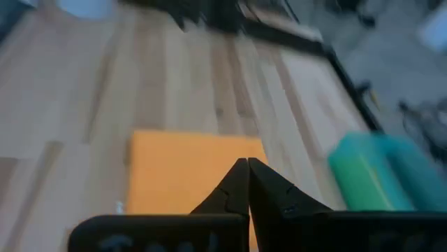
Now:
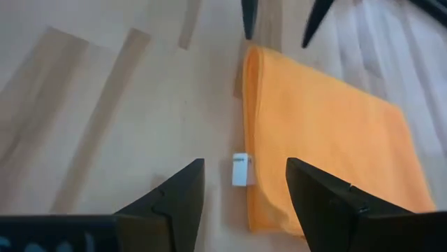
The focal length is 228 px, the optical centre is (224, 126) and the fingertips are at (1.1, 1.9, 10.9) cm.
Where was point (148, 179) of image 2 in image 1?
[62, 232]
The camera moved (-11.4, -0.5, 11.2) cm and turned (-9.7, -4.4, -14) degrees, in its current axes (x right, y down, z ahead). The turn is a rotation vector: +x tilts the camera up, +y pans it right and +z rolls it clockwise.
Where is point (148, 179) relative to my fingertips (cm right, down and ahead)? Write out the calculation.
Match in image 1: (62, 232)
Lens distortion: small
Corrected for the turn = (62, 232) rotated by (9.7, 4.4, 14) degrees = (79, 149)
Shift in x = 79 - 148 = -69 px
Pixels from centre = 79 - 224 = -145 px
Depth = (focal length * move right - pixels from centre * move ahead) / shift = (228 * (-11.4) - (-145) * 11.2) / (-69) = (-2599.2 - (-1624)) / (-69) = -975.2 / (-69) = 14.1 cm
Right of the camera = (x - centre x) * depth / focal length = (148 - 224) * 14.1 / 228 = -4.7 cm
Down from the camera = (y - centre y) * depth / focal length = (179 - 126) * 14.1 / 228 = 3.3 cm
Offset = (right, down, depth) - fingertips = (-4.7, 3.3, 14.1) - (1.1, 1.9, 10.9) = (-5.8, 1.4, 3.2) cm
Between the fingers? no
